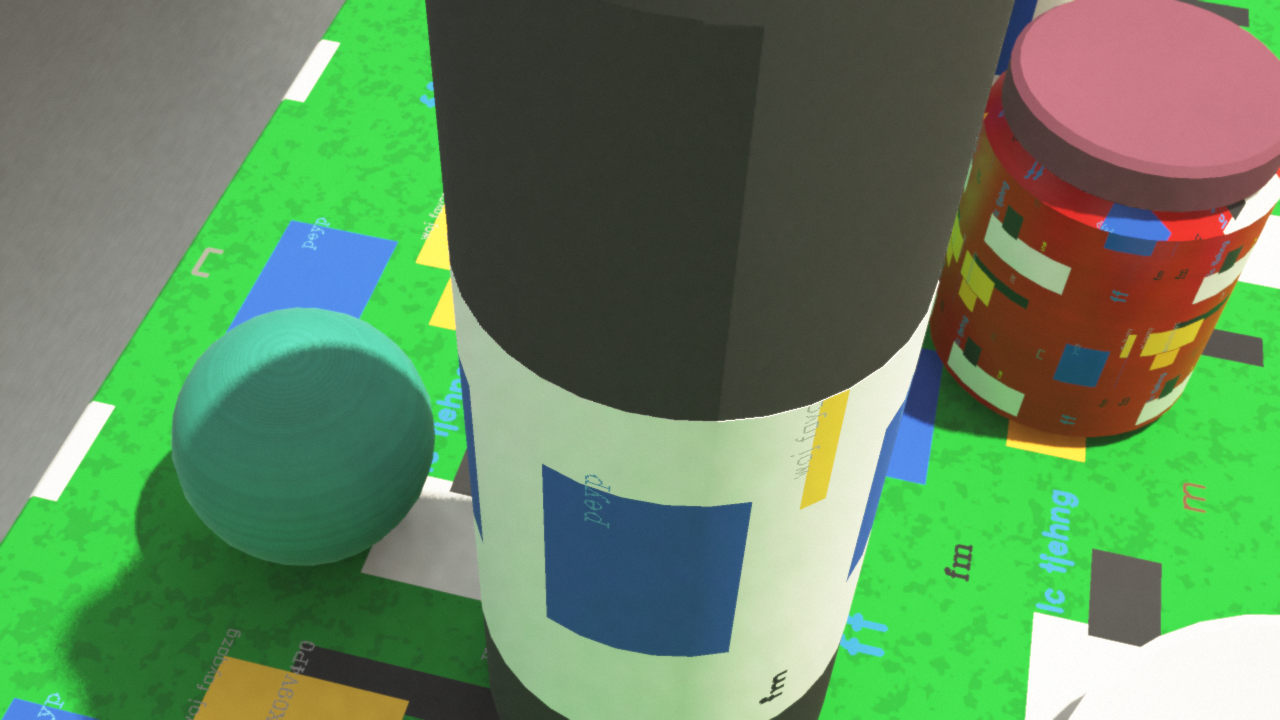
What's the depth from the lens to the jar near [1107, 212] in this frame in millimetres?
About 365 millimeters.
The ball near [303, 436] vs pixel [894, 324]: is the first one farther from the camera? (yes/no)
Yes.
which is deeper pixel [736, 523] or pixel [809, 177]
Pixel [736, 523].
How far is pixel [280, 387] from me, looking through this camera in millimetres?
About 350 millimeters.
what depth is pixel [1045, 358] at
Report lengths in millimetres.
About 404 millimeters.
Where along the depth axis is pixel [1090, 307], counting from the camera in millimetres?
About 385 millimeters.
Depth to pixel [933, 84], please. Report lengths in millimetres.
About 194 millimeters.
